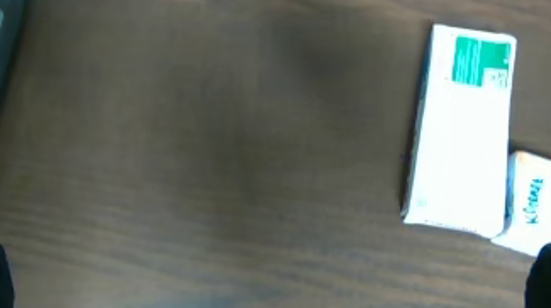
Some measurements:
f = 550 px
What's the remaining forward stroke to the white box located at 455,198 in cm? No need to be exact. Digits only.

17

Relative to the gripper, how far over to the left or right is the white box located at 455,198 in cm? No need to be exact. Digits only. Positive means left.

-10

